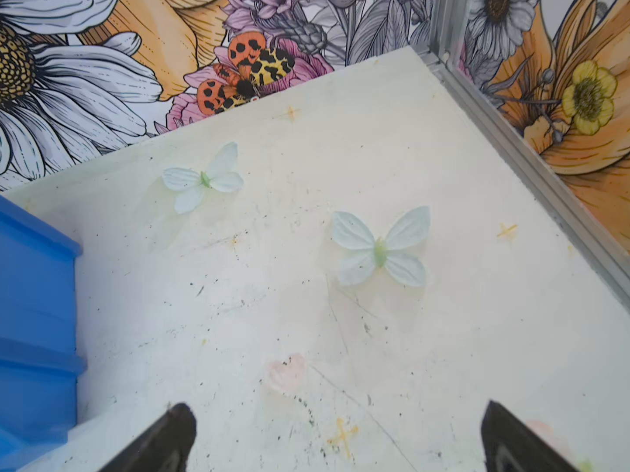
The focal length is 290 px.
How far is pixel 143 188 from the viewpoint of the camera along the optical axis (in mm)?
393

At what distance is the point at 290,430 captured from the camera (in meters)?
0.227

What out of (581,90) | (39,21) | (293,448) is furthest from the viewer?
(39,21)

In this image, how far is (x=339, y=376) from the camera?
238 mm

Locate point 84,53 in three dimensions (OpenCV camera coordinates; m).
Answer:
(-0.269, -0.200, 0.376)

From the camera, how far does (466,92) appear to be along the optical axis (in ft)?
1.335

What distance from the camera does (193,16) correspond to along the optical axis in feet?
1.222

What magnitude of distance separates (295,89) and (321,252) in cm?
25.3

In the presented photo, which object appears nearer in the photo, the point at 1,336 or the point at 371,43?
the point at 1,336

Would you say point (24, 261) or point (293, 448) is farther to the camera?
point (24, 261)

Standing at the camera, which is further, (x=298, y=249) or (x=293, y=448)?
(x=298, y=249)

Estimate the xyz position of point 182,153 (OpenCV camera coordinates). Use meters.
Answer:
(-0.175, -0.101, 0.412)

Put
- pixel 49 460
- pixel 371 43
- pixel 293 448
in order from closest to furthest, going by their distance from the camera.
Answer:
pixel 293 448 < pixel 49 460 < pixel 371 43

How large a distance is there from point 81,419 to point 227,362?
13.4 cm

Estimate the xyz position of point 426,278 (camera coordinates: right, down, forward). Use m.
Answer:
(0.103, 0.037, 0.262)

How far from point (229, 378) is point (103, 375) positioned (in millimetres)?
124

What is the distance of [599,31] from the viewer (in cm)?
25.5

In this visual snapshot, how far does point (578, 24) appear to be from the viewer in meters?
0.271

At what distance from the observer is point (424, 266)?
0.268m

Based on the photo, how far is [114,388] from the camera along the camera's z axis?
0.273 metres

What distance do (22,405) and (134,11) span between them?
0.376m

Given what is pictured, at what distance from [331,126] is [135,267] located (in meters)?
0.275

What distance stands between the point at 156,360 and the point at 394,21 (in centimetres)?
49.9
